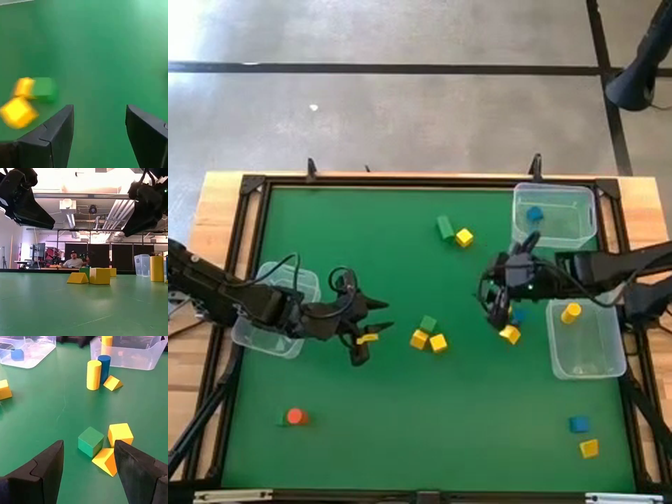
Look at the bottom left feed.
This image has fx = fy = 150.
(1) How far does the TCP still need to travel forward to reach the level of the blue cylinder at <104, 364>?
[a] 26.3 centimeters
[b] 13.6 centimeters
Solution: [a]
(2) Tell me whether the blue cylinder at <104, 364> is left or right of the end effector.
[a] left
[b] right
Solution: [b]
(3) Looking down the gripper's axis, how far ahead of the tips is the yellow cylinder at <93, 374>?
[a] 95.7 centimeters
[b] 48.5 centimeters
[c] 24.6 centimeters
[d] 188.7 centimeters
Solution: [c]
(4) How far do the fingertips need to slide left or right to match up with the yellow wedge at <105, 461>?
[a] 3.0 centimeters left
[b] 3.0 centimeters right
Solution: [b]
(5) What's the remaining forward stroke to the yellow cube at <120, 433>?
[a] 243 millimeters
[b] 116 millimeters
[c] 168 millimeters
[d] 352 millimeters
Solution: [b]
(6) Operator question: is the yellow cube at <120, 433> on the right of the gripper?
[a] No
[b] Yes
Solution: [b]
